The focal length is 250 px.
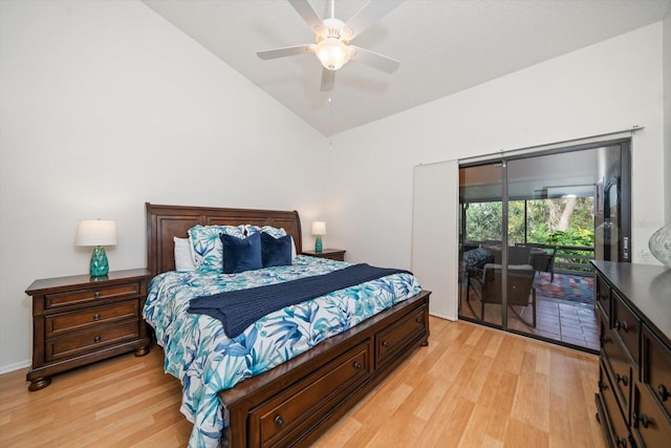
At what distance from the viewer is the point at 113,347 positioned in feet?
7.09

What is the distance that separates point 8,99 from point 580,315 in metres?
5.66

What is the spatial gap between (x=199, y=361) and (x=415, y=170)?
10.8 feet

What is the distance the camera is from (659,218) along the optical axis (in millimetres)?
2061

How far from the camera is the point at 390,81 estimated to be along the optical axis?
3172mm

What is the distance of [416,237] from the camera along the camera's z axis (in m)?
3.52

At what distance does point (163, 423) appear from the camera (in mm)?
1546

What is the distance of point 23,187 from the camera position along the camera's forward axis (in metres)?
2.13

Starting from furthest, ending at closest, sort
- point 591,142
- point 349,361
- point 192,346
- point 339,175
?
point 339,175
point 591,142
point 349,361
point 192,346

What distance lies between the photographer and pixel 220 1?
250cm

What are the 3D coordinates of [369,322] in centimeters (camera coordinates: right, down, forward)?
(25, 73, 182)

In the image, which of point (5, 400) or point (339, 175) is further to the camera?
point (339, 175)

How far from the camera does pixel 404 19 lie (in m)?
2.35

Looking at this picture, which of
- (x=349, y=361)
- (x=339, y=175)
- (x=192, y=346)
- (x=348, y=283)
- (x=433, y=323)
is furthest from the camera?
(x=339, y=175)

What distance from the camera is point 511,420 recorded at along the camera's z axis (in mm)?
1585

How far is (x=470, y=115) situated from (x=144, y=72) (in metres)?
3.82

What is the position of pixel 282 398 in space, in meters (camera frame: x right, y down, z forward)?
(-0.26, 0.87, 1.23)

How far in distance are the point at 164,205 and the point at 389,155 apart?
3126 mm

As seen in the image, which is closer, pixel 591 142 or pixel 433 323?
pixel 591 142

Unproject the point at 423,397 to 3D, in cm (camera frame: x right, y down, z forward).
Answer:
(63, 125, 179)

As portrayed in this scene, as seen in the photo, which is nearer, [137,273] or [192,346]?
[192,346]

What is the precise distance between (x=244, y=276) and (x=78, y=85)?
2406 mm

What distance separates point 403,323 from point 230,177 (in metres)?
2.87
